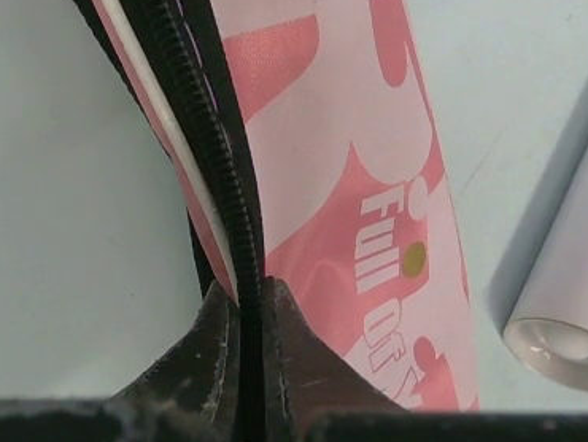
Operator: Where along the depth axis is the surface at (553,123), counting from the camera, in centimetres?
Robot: Close to 39 cm.
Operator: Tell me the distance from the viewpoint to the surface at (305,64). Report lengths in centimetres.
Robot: Roughly 19 cm from the viewpoint.
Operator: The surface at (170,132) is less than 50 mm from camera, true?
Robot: no
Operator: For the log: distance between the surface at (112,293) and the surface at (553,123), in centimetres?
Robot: The distance is about 30 cm.
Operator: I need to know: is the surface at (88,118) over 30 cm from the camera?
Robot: no
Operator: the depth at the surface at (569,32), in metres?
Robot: I'd say 0.41 m.
